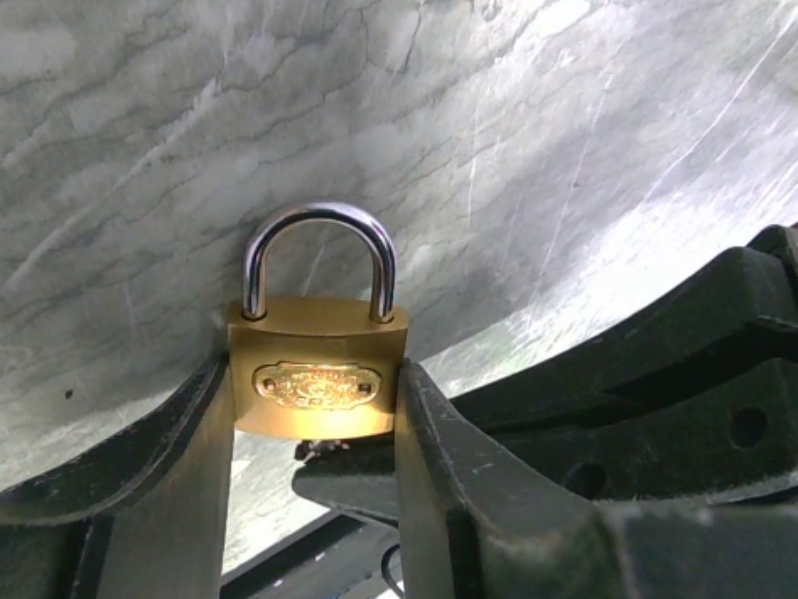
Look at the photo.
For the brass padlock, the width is 1.4 inches.
